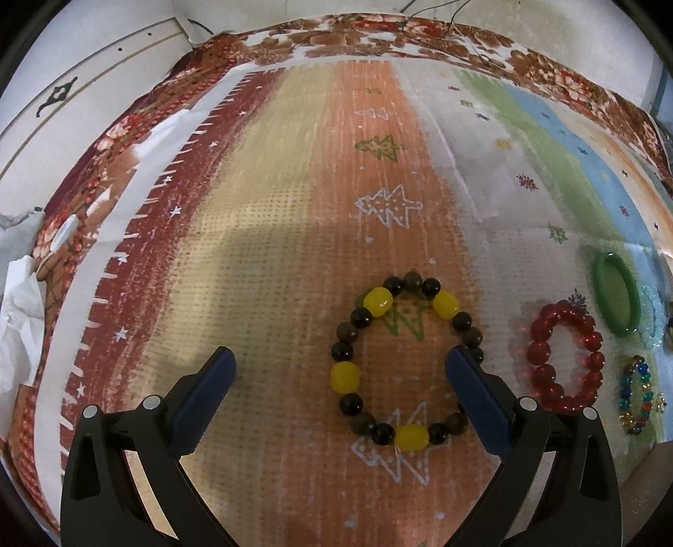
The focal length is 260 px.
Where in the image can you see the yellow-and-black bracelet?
(403, 362)

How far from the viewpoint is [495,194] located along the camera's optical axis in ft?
0.545

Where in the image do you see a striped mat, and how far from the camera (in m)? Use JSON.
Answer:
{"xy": [294, 234], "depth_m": 0.152}

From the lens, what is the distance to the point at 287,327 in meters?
0.122

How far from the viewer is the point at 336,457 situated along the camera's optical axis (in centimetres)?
8.9

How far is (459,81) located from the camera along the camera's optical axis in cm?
30.7

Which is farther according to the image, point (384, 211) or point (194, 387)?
point (384, 211)

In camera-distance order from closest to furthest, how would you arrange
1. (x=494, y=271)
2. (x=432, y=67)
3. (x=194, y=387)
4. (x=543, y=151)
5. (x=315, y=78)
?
(x=194, y=387), (x=494, y=271), (x=543, y=151), (x=315, y=78), (x=432, y=67)

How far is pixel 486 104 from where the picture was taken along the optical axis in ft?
0.860

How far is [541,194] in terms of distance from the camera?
16.9 centimetres

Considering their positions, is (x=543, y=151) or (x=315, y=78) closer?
(x=543, y=151)

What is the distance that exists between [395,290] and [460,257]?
1.88 inches

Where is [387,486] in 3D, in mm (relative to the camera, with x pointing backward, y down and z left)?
(-81, 87, -19)

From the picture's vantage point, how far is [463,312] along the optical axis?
116mm

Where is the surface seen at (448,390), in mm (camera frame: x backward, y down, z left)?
(-103, 51, -49)

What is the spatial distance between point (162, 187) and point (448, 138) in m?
0.276

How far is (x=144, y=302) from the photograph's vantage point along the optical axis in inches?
5.18

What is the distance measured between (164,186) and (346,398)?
24.1 centimetres

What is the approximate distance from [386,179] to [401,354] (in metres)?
0.121
